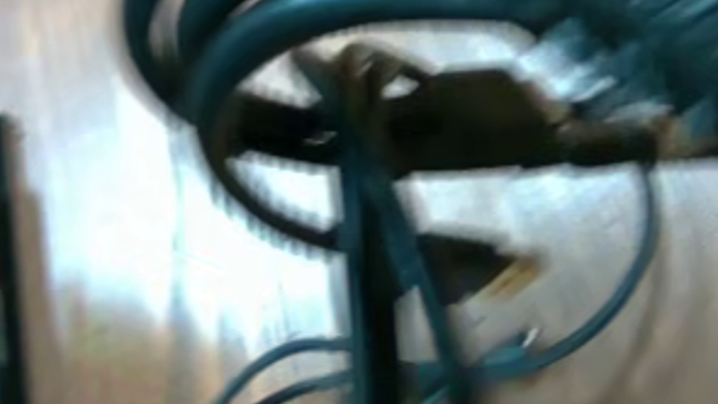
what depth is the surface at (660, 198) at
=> Approx. 306 millimetres
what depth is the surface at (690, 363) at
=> Approx. 282 millimetres
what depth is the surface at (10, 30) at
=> Approx. 520 millimetres
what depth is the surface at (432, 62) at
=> Approx. 370 millimetres
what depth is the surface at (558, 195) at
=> Approx. 323 millimetres
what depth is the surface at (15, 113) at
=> Approx. 490 millimetres
